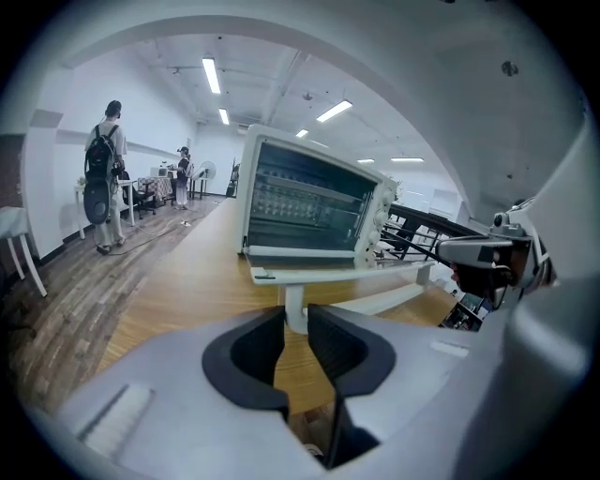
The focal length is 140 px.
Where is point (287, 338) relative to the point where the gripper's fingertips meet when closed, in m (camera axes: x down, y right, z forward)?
(0.076, -0.019, 0.049)

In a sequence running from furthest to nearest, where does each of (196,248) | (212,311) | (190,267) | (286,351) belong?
(196,248) → (190,267) → (212,311) → (286,351)

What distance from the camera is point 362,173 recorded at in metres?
0.317

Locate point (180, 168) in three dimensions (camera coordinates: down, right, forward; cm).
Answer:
(-176.8, -293.3, 277.9)

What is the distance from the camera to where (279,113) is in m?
3.802

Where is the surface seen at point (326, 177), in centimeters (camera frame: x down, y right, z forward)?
(-14.1, 7.1, 31.3)

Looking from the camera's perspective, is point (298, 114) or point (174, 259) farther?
point (298, 114)

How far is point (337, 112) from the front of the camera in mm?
2401

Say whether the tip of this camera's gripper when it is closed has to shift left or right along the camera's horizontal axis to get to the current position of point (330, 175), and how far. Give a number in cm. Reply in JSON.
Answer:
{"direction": "right", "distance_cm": 7.2}

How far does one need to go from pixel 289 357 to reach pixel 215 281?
0.558 ft

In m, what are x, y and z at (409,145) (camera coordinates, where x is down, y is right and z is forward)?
(-2.868, 3.509, 3.236)

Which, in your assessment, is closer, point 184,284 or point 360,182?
point 184,284

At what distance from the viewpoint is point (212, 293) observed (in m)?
0.195

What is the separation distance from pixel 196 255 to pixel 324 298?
0.283 meters

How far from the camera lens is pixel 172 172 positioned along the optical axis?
284.2cm

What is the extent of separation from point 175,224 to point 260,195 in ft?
9.202

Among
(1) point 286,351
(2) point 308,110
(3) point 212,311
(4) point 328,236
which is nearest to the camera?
(1) point 286,351

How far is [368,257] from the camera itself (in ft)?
1.414

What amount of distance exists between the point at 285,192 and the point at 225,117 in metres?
5.131

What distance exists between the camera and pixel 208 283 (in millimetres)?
212

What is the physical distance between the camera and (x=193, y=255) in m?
0.271

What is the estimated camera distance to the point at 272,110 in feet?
11.683

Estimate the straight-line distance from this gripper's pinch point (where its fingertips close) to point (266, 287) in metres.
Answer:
0.147

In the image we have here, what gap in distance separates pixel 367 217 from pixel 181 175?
4304 millimetres

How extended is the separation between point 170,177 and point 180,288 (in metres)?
4.321

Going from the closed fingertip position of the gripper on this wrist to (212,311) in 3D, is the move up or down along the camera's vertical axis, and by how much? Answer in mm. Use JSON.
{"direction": "down", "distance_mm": 49}
